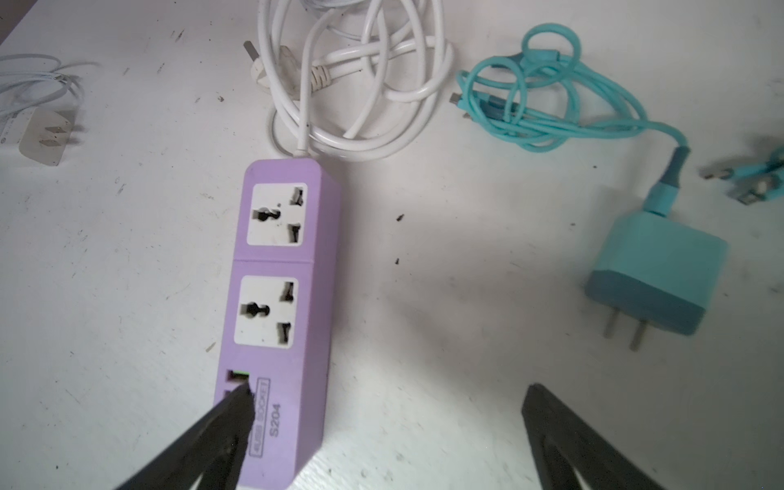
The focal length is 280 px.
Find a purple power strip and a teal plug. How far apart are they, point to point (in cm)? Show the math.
Purple power strip: at (276, 342), depth ≈ 14.2 cm
Teal plug: at (654, 276), depth ≈ 13.0 cm
Offset in the image plane ≈ 18.8 cm
Depth offset = 14.2 - 13.0 = 1.2 cm
Total distance = √(offset in the image plane² + depth offset²) = √(18.8² + 1.2²) = 18.8 cm
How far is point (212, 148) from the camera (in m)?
0.227
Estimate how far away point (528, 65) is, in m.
0.175
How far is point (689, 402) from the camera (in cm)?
13.9
